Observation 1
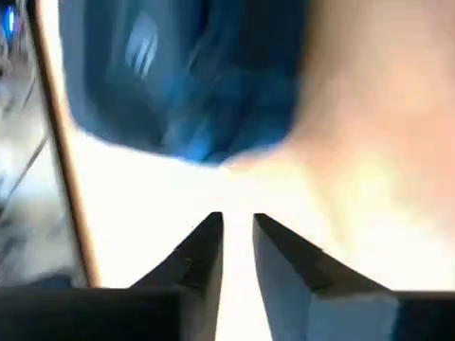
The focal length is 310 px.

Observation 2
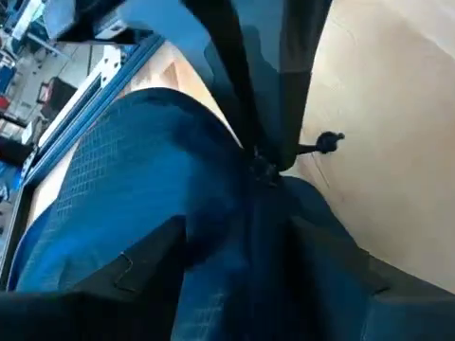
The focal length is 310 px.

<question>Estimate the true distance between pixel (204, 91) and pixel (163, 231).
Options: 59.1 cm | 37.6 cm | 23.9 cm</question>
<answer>23.9 cm</answer>
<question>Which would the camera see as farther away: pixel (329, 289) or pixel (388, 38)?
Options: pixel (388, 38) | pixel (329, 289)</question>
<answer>pixel (388, 38)</answer>
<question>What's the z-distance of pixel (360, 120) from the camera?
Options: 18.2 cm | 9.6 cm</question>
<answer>18.2 cm</answer>
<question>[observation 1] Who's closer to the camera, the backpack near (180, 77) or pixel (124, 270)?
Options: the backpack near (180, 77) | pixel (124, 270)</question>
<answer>the backpack near (180, 77)</answer>
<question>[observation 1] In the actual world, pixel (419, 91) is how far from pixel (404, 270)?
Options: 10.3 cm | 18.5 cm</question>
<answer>10.3 cm</answer>
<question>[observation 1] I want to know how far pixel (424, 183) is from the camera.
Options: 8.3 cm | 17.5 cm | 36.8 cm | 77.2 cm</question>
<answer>17.5 cm</answer>
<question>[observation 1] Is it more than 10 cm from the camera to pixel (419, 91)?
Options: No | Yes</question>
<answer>Yes</answer>
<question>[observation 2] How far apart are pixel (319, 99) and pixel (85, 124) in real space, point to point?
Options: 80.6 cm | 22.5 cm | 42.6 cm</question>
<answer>42.6 cm</answer>
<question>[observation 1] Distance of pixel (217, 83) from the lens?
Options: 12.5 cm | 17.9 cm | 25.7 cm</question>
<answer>17.9 cm</answer>
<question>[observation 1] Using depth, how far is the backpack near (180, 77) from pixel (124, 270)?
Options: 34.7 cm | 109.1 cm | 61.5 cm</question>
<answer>34.7 cm</answer>
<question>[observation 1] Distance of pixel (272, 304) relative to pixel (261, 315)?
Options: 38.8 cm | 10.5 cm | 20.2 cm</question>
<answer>20.2 cm</answer>
